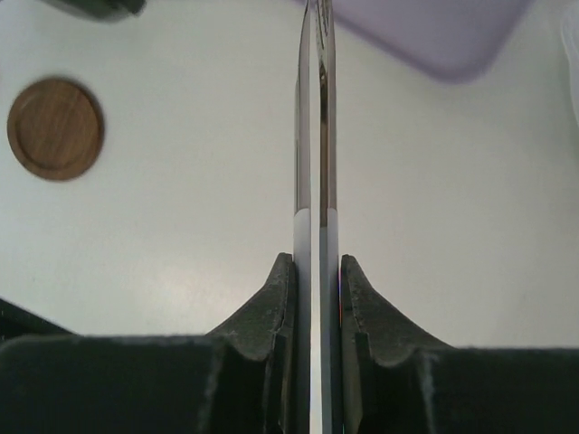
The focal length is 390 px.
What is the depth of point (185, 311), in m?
0.348
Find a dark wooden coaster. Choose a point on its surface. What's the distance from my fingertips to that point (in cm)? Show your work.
Where the fingertips would meet: pixel (322, 261), depth ≈ 14.9 cm
Dark wooden coaster: pixel (55, 115), depth ≈ 34.0 cm
Forward = object depth − fingertip depth = 34.0 − 14.9 = 19.1 cm
Right of the fingertips ≈ -23.7 cm
Down from the fingertips ≈ -10.7 cm
Total distance = √(forward² + right² + down²) = √(19.1² + (-23.7)² + (-10.7)²) = 32.3 cm
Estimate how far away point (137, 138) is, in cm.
33.9
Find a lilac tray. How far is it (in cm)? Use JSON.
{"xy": [446, 35], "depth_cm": 30.3}
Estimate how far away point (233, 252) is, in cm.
33.9
